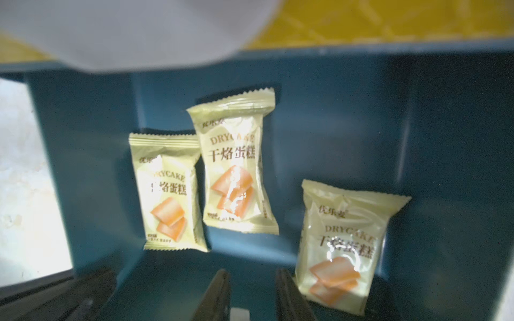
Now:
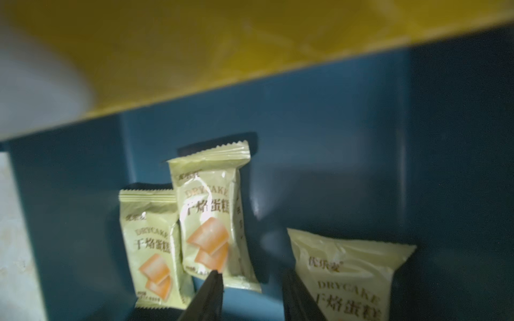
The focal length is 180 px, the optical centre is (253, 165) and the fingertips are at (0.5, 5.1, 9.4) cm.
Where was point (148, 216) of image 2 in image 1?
[163, 159]
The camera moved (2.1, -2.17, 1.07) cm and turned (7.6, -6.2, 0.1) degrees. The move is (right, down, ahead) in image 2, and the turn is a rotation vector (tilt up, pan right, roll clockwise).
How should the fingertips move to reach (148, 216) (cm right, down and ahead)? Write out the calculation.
Same point in image 1: (163, 159)
Lens distortion: small, but non-square pixels can throw off triangulation
Depth by eye ~ 12.8 cm
Right of the camera ~ -7.5 cm
Down from the camera ~ 3.3 cm
Offset = (right, down, depth) - fingertips = (-7.5, 3.3, 12.8) - (0.5, 5.1, 9.4) = (-8.0, -1.8, 3.4) cm
If I closed now, would that point be between the fingertips? no
